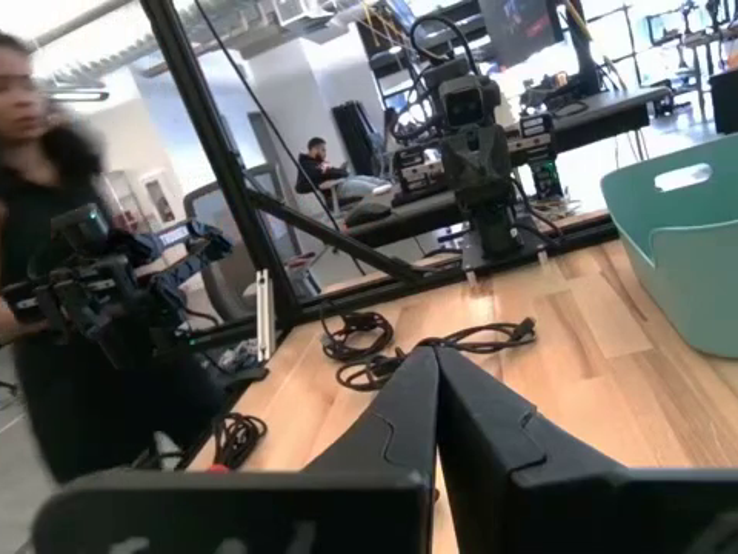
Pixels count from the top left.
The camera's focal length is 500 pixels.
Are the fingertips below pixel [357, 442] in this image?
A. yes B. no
B
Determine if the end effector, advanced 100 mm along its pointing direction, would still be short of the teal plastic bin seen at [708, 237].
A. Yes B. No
A
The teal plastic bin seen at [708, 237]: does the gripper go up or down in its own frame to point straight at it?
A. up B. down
B
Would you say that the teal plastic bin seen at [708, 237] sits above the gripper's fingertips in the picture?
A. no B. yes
B
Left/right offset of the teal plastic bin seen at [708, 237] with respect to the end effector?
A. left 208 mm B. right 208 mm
B
